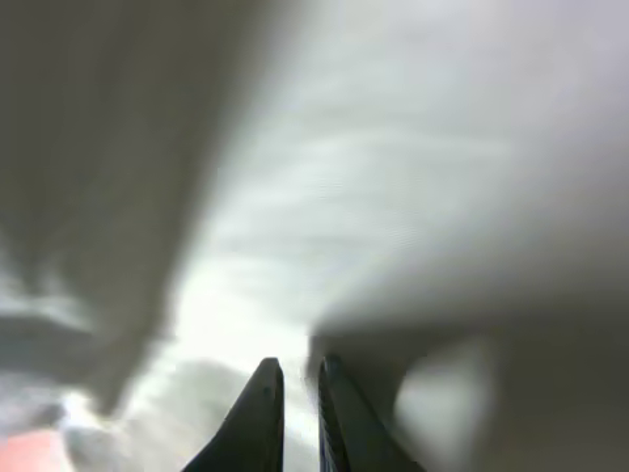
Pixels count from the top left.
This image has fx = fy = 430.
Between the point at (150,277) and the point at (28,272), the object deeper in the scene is the point at (28,272).
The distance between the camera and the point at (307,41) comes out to 4.2 in.
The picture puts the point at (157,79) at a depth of 4.9 in.
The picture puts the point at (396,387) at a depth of 4.3 in.
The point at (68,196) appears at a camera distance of 5.8 in.
